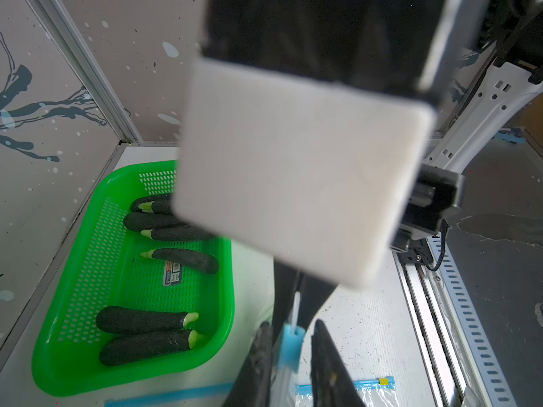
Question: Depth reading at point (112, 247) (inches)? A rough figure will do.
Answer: About 19 inches.

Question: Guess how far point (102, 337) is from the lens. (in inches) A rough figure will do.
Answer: About 16 inches.

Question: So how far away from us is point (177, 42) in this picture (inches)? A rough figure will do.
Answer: About 21 inches.

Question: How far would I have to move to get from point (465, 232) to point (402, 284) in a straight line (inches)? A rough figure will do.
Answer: About 8 inches.

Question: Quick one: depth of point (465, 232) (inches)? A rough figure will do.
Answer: About 20 inches.

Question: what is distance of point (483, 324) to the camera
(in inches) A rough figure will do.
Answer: About 16 inches.

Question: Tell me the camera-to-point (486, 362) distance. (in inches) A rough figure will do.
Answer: About 15 inches.

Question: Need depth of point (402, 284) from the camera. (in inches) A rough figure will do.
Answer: About 18 inches.

